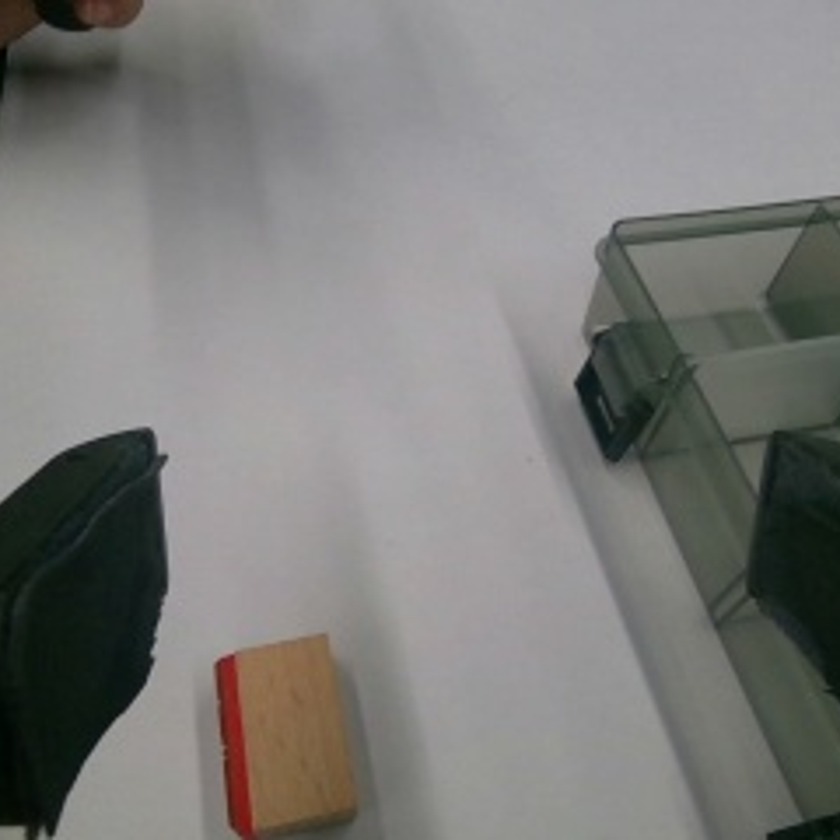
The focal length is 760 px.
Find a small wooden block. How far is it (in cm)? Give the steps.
Location: (288, 771)
Edge pixels: (226, 746), (344, 728)
Apparent size = sqrt((344 - 226)^2 + (746 - 728)^2) = 119 px
Actual size ≈ 2.4 cm
Distance from the camera = focal length * actual size / apparent size = 760 * 2.4 / 119 = 15.3 cm
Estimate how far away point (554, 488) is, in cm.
20.5
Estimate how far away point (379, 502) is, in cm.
20.1
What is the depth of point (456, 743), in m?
0.167
